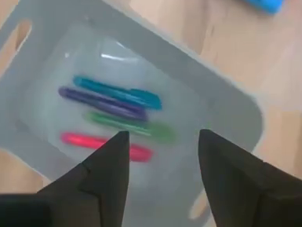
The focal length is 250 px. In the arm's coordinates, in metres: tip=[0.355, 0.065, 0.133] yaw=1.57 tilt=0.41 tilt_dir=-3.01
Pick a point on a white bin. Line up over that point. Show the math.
White bin: at (226, 108)
Going straight down, the gripper lands at: (159, 123)
Gap right in the image ≈ 0.060 m
Gap up in the image ≈ 0.016 m
Image right, in the arm's axes = (cos(yaw), sin(yaw)) = (cos(1.57), sin(1.57)) = (0.001, 1.000)
Image up, in the arm's axes = (-sin(yaw), cos(yaw)) = (-1.000, 0.001)
Move = gap right × image right + gap up × image up = 0.060 × (0.001, 1.000) + 0.016 × (-1.000, 0.001) = (-0.016, 0.060) m
Goal = tip + move = (0.355, 0.065) + (-0.016, 0.060) = (0.339, 0.125) m
Length of the move = √((-0.016)² + 0.060²) = 0.062 m
Lined up before moving (within 0.02 m)? 0.062 ≥ 0.02, so no
